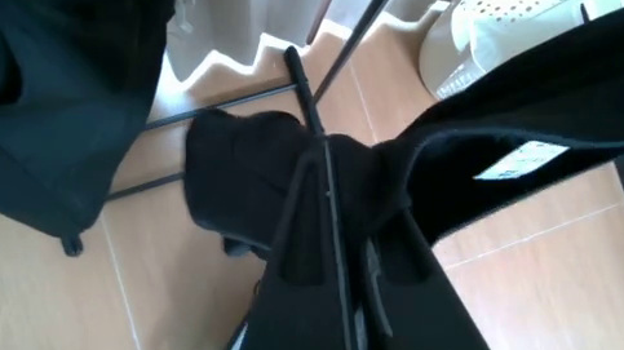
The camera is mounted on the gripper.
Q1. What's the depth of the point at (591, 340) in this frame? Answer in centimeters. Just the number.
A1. 138.3

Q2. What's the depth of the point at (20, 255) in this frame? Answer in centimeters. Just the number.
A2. 112.8

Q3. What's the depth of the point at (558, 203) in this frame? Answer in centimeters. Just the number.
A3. 144.0

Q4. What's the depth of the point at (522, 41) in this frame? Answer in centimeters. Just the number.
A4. 137.6

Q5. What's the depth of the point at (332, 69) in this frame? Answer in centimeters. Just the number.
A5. 97.7

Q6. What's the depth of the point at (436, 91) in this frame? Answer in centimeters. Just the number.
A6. 136.1

